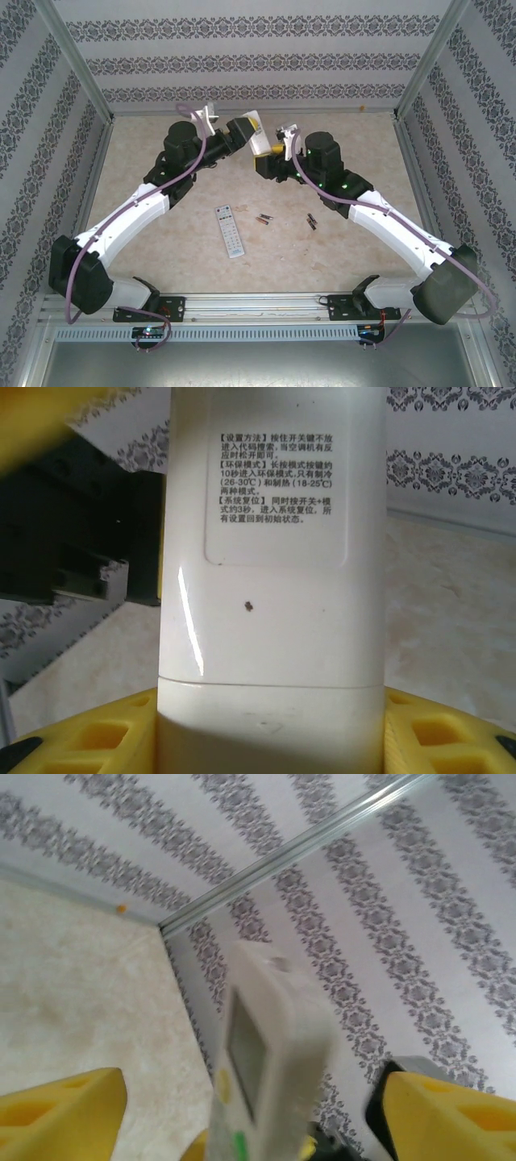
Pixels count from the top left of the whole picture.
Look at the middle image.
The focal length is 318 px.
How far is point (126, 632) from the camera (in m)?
0.603
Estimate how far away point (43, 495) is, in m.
0.110
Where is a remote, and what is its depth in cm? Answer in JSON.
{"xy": [270, 589], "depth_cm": 7.2}
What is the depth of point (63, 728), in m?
0.067
